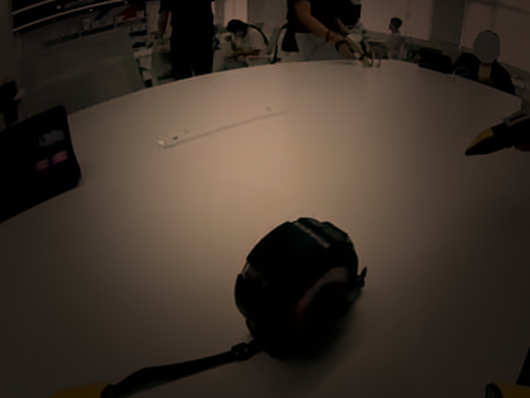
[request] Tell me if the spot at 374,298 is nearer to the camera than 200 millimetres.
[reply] No
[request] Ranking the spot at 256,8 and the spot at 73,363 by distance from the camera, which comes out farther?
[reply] Out of the spot at 256,8 and the spot at 73,363, the one further from the camera is the spot at 256,8.
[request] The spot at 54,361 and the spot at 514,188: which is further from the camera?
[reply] In this photo, of the spot at 54,361 and the spot at 514,188, the more distant one is the spot at 514,188.
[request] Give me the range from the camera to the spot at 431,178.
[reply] The camera is separated from the spot at 431,178 by 438 millimetres.
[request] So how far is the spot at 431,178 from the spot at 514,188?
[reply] Between the spot at 431,178 and the spot at 514,188, the distance is 166 millimetres.
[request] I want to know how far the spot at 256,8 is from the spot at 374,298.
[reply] The spot at 256,8 and the spot at 374,298 sit about 6802 millimetres from each other.
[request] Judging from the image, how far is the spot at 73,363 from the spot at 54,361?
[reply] The estimated distance from the spot at 54,361 to the spot at 73,363 is 24 millimetres.
